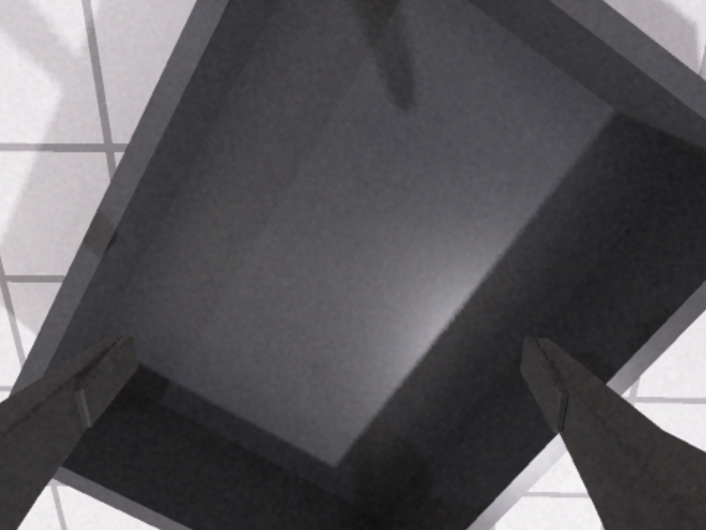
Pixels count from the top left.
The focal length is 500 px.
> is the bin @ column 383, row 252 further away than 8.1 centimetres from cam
yes
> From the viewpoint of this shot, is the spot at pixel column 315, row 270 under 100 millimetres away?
no
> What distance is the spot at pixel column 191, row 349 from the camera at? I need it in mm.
209 millimetres.
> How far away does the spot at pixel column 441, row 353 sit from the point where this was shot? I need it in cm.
Maybe 20.7 centimetres.
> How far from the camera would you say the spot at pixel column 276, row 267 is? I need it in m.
The camera is 0.196 metres from the spot at pixel column 276, row 267.
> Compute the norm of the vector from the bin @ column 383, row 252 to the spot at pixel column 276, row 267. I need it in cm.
It's about 4.2 centimetres.
